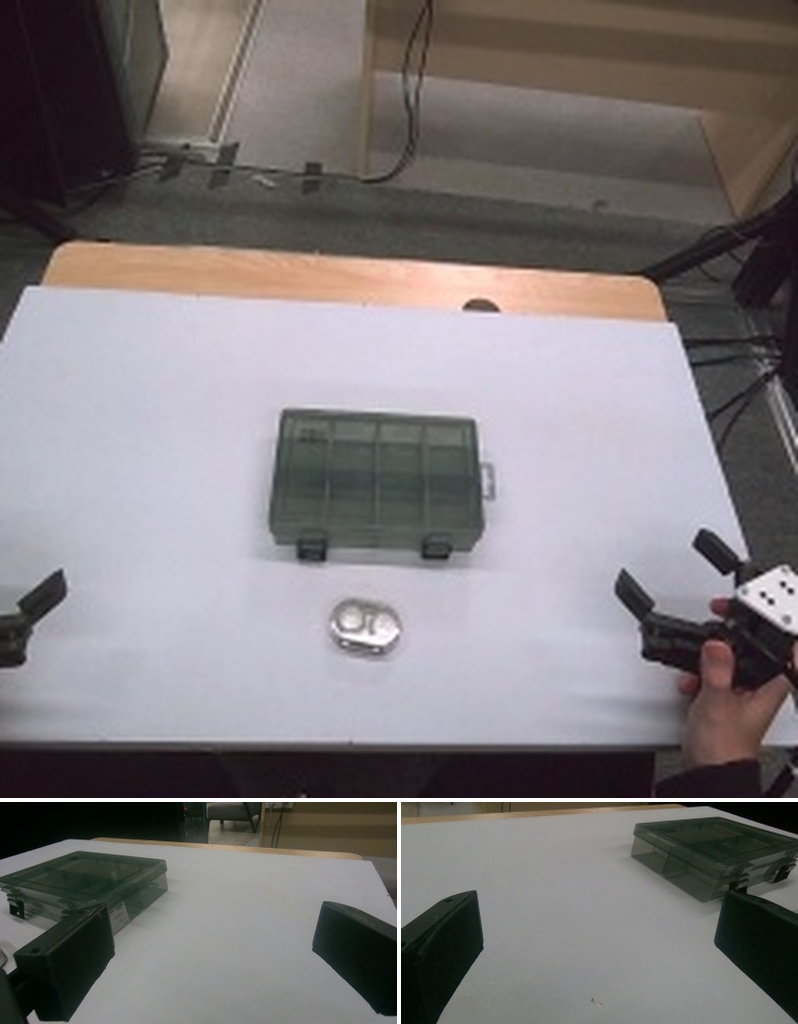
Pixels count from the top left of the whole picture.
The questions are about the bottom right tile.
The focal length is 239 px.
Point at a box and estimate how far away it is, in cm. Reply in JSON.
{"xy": [712, 855], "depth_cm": 26.0}
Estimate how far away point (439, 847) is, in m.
0.307
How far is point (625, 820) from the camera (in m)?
0.492
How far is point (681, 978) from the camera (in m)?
0.176
